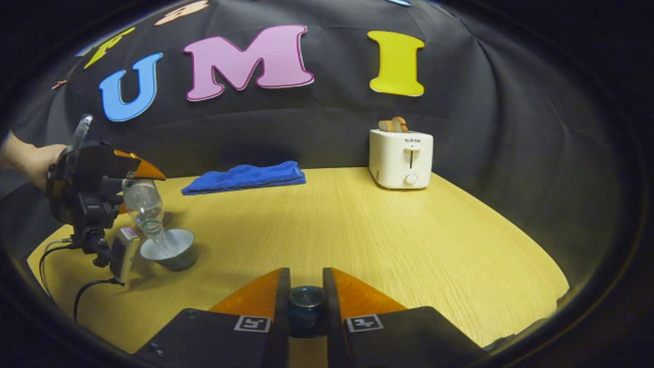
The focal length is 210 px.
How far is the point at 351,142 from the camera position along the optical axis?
0.619 meters

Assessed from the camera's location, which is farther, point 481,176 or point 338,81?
point 481,176

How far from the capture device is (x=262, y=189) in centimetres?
52.5

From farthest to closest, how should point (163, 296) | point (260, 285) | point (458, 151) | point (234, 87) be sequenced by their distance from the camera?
point (458, 151)
point (234, 87)
point (163, 296)
point (260, 285)

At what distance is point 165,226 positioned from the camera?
333 millimetres

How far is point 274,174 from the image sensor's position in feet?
1.895

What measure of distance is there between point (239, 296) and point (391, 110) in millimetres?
618

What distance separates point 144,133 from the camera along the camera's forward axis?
19.30 inches

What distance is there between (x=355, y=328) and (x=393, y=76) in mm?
637

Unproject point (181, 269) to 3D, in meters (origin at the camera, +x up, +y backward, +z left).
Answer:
(-0.134, -0.214, 0.200)

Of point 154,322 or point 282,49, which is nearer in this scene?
point 154,322

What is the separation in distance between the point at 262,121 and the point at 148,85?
434mm

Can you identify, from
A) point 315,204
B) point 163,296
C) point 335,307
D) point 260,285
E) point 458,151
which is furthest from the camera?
point 458,151

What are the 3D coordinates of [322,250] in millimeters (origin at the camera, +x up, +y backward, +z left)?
(-107, -284, 5)

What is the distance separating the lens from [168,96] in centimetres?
45.1

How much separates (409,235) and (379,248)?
2.48 inches

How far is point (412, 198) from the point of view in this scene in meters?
0.444

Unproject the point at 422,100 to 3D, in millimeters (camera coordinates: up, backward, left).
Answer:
(292, -544, -297)

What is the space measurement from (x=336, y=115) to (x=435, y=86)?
1.115 feet

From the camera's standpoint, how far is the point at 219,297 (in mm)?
182

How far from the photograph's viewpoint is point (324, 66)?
48.8 centimetres

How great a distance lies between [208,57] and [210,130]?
26.6 centimetres

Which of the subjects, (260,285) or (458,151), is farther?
(458,151)
